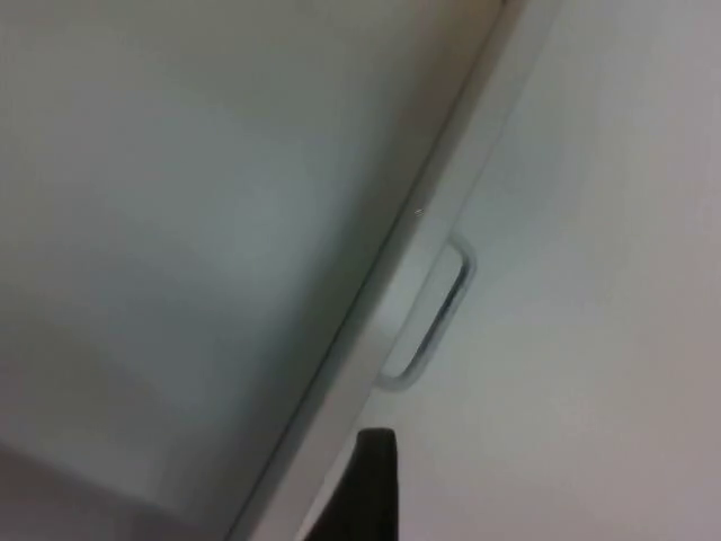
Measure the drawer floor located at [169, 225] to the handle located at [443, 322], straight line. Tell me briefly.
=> About 12.4 cm.
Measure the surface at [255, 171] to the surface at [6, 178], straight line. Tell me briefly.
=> About 9.8 cm.
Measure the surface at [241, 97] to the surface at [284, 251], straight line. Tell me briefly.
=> About 6.8 cm.
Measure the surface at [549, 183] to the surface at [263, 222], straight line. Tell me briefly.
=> About 13.3 cm.
